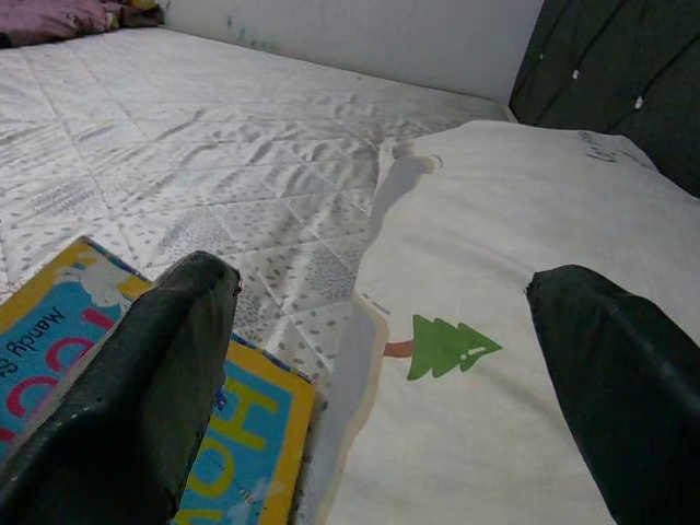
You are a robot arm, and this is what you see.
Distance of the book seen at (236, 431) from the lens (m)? Approximately 0.281 m.
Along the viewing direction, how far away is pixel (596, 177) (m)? Depth: 0.326 m.
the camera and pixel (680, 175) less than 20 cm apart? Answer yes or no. no
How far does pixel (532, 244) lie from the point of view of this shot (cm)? Roughly 25.9 cm.
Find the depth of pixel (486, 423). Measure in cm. Maybe 18.3 cm.
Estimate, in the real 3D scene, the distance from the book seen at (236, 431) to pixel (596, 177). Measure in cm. Somewhere around 30.5 cm.
